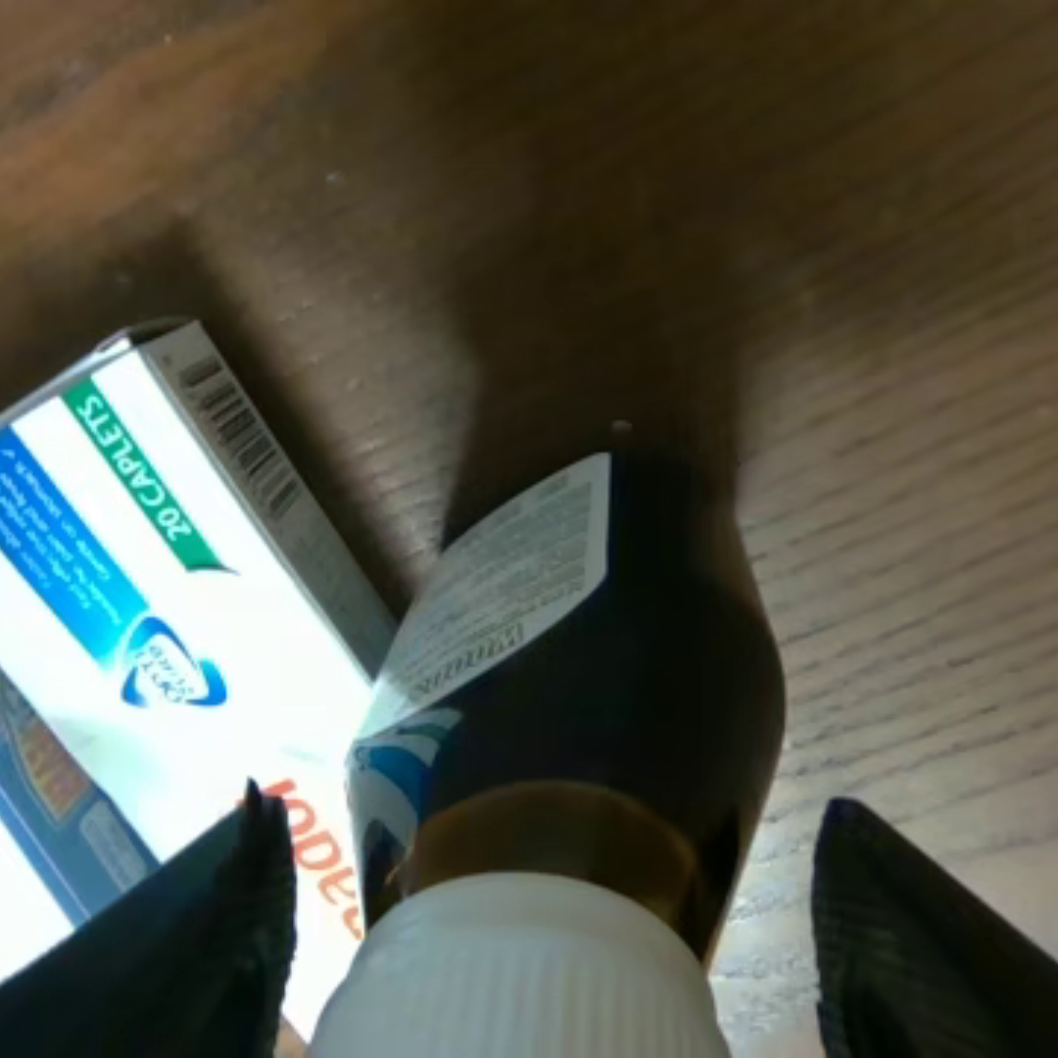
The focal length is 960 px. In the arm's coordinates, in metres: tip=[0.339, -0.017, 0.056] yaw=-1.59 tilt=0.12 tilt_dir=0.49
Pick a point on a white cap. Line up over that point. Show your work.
White cap: pixel (518, 965)
Spot straight below the gripper: (577, 602)
Error right in the image: about 0.000 m
Error up in the image: about 0.017 m, ignoring height (the point only appears below the landing spot because of the viewpoint)
Image right, in the arm's axes = (cos(yaw), sin(yaw)) = (cos(-1.59), sin(-1.59)) = (-0.019, -1.000)
Image up, in the arm's axes = (-sin(yaw), cos(yaw)) = (1.000, -0.019)
Move = error right * image right + error up * image up = 0.000 * (-0.019, -1.000) + 0.017 * (1.000, -0.019) = (0.017, 0.000) m
New position = tip + move = (0.339, -0.017) + (0.017, 0.000) = (0.356, -0.017) m
Distance to move = sqrt(0.017^2 + 0.000^2) = 0.017 m
Already lined up (within 0.02 m)? 0.017 < 0.02, so yes
